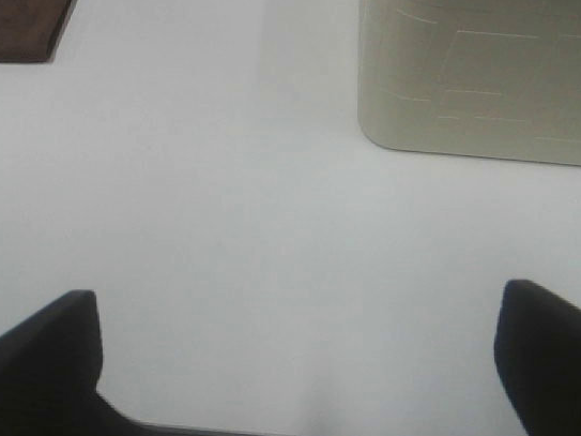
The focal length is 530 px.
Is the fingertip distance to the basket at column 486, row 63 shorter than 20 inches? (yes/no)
yes
